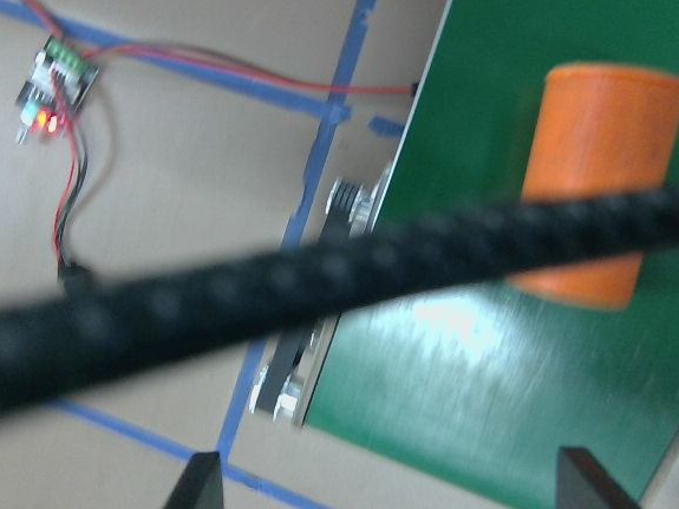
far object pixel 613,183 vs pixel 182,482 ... Pixel 613,183.
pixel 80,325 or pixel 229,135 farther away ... Pixel 229,135.
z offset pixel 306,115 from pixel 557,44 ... 3.7 in.
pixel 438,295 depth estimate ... 9.4 in.
